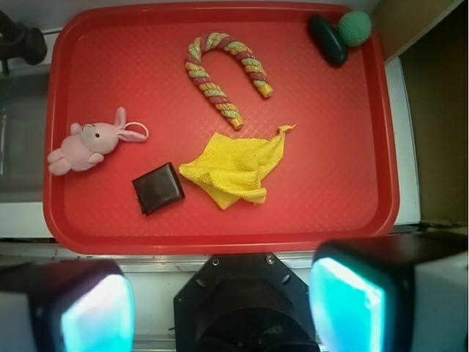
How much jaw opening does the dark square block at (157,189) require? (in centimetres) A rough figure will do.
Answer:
Just about 5 cm.
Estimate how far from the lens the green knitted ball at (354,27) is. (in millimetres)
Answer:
Roughly 272 mm.
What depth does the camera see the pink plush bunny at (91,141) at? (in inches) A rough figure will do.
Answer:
Its depth is about 10 in.
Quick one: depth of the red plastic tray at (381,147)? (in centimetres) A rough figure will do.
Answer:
About 28 cm.
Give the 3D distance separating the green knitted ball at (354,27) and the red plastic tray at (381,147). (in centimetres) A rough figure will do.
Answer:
My estimate is 15 cm.
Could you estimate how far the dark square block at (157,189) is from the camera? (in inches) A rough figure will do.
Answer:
10 in.
